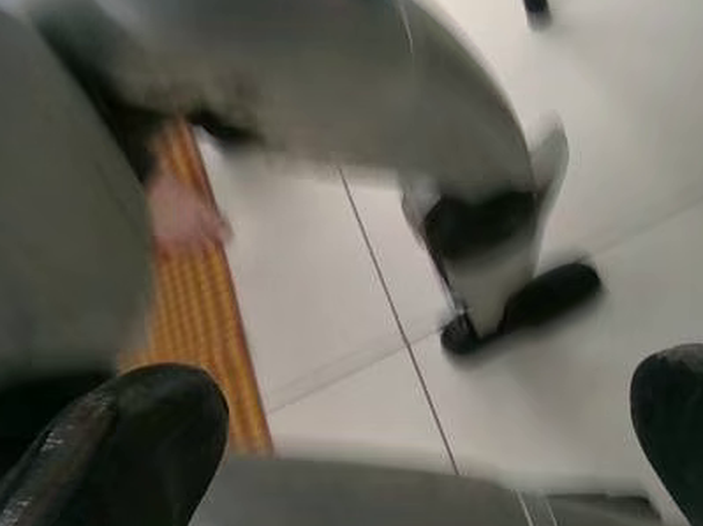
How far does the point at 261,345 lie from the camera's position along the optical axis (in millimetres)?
892

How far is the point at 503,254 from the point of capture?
0.514 meters

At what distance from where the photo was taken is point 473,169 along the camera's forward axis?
415 millimetres

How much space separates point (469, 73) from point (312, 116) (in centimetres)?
10.0

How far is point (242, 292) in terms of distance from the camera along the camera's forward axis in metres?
0.927

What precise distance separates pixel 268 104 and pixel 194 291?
0.711 metres

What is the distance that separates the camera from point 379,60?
30.2cm

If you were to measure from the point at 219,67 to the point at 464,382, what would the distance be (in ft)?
1.921

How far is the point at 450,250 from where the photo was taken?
501mm

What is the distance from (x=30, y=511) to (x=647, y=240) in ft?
2.599

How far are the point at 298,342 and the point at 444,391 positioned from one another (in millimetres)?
200

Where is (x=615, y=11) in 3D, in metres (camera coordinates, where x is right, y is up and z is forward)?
(0.315, 0.299, 0.859)

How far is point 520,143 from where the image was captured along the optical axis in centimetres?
43.2

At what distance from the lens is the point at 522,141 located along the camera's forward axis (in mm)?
435

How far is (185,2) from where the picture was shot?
236mm

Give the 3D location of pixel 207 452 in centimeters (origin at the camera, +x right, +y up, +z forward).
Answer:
(-2.1, -2.7, 10.1)

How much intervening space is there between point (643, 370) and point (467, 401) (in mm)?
684

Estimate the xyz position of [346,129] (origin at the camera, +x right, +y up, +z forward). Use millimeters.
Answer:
(-2, 59, 320)
